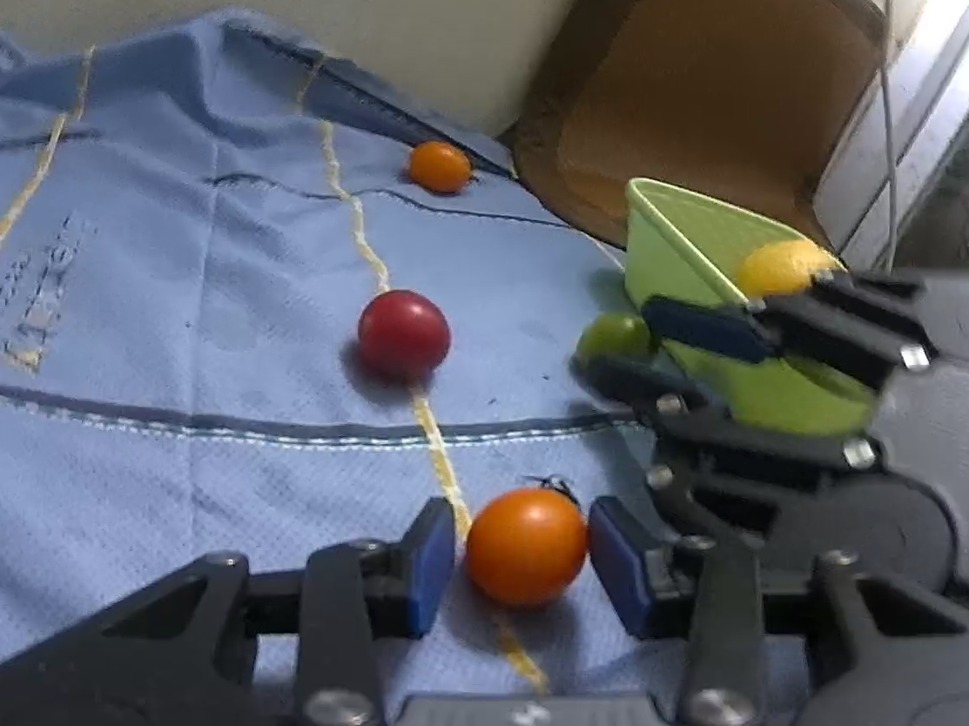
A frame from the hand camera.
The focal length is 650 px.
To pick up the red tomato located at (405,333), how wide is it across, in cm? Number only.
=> 2.9
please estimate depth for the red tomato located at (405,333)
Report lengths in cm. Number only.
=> 19.6
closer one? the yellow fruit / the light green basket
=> light green basket
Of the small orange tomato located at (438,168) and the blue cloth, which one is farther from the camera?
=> small orange tomato
